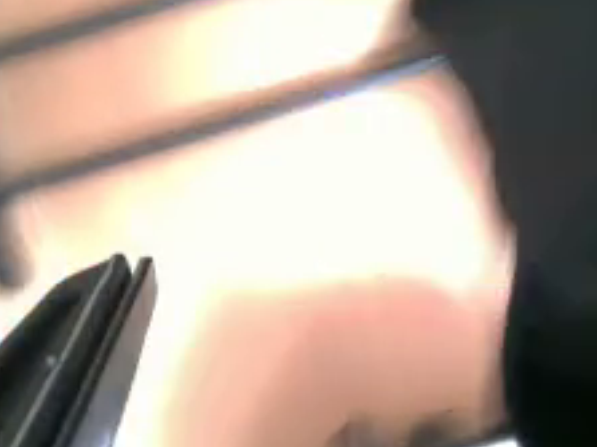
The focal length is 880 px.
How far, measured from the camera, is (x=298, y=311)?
1095mm

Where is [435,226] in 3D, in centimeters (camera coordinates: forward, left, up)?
(109.6, -17.4, -0.3)

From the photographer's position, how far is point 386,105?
1111 mm

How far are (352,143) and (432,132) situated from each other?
0.10 meters

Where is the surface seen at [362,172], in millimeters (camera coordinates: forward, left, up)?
(1107, -84, 63)

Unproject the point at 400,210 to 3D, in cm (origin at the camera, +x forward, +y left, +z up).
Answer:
(110.0, -13.0, 1.6)

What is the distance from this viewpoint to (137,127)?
1.12 meters

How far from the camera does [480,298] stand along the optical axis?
108.6 centimetres

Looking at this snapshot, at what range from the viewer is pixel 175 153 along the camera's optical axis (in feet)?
3.67

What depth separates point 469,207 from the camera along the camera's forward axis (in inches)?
43.20

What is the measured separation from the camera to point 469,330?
3.540 ft

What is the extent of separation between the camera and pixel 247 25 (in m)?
1.13

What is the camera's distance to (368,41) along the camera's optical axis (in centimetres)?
112.0
